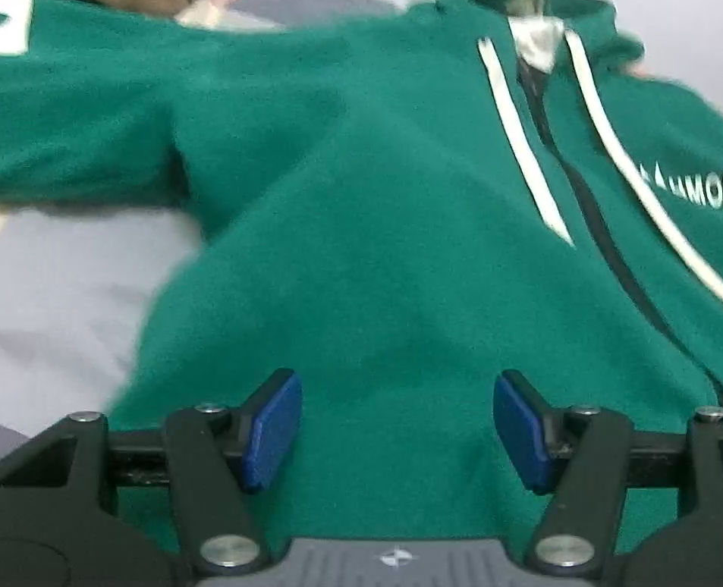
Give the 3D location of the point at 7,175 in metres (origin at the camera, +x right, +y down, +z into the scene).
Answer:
(-0.168, -0.052, 0.229)

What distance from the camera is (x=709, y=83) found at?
149.9 cm

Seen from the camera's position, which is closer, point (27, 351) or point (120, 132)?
point (27, 351)

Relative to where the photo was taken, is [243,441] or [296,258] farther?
[296,258]

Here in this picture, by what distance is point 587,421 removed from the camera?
103mm

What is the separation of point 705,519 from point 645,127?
442mm

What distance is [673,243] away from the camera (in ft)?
1.065

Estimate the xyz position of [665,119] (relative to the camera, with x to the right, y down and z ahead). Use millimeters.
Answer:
(258, -146, 422)

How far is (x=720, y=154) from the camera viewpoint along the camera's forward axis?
0.394 m

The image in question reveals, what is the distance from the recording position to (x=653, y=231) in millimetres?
339

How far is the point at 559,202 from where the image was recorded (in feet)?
1.124

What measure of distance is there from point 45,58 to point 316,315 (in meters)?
0.230

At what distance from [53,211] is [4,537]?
0.226 metres

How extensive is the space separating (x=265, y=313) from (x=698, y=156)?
38.9cm

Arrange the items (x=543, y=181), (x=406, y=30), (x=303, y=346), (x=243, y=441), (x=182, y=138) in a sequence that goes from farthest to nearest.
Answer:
(x=406, y=30) → (x=543, y=181) → (x=182, y=138) → (x=303, y=346) → (x=243, y=441)

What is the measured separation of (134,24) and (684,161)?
0.437 metres

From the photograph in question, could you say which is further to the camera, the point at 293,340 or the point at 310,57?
the point at 310,57

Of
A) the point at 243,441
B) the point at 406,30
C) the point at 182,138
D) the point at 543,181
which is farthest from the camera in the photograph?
the point at 406,30

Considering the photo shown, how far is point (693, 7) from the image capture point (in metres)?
1.356

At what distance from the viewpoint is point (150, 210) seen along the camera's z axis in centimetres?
26.5

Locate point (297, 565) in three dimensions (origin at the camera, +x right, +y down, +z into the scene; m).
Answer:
(-0.008, 0.032, 0.062)

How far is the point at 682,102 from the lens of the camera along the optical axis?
0.438 metres

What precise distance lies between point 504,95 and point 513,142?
69 millimetres
